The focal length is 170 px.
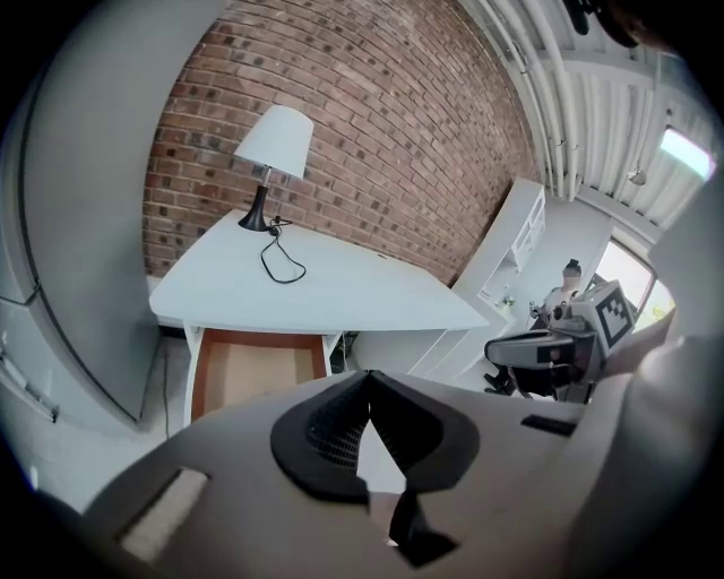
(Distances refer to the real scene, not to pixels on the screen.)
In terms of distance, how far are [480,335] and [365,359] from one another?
1.007 meters

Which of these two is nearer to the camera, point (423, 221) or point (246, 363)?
point (246, 363)

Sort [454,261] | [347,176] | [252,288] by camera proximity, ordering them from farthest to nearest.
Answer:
[454,261], [347,176], [252,288]

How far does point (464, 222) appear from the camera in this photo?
1.219 metres

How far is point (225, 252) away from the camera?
11.94 inches

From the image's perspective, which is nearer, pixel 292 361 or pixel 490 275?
pixel 292 361

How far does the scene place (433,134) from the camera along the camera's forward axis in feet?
2.308

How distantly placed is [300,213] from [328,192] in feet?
0.511

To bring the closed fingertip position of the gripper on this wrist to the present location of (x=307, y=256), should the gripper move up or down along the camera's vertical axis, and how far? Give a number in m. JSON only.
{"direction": "up", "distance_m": 0.146}

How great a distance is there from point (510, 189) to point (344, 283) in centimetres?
196.5

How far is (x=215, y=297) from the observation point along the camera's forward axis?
205mm

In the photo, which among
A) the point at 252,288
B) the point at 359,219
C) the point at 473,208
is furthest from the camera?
the point at 473,208

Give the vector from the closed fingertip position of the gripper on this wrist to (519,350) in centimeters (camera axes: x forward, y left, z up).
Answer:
(3.9, -16.9, -1.8)

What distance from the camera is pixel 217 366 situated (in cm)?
31.3

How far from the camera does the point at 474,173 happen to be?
0.972 metres

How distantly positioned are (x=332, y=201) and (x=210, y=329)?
68.0 cm

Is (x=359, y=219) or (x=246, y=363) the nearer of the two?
(x=246, y=363)

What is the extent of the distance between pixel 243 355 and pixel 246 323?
0.833 ft

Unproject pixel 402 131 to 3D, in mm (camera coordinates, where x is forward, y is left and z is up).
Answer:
(646, -178, 754)

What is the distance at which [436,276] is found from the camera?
145.2cm

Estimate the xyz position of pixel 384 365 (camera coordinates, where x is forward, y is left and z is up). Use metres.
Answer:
(0.953, -0.111, -0.464)

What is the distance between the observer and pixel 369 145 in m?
0.639

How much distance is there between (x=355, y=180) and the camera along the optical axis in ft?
2.347

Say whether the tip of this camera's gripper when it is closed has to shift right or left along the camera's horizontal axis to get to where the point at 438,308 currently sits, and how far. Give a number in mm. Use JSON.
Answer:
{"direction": "right", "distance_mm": 278}

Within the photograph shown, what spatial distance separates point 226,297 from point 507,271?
2454mm

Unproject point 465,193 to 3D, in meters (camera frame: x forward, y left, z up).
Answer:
(1.050, -0.730, 0.683)

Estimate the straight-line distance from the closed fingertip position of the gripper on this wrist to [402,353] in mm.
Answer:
832
